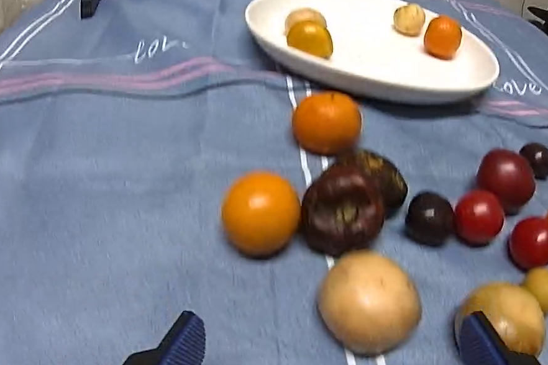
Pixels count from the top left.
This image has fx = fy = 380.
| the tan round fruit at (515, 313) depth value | 0.148m |
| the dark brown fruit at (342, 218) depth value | 0.181m |
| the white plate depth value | 0.343m |
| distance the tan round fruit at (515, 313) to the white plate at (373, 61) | 0.274m |
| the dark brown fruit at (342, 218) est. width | 0.044m |
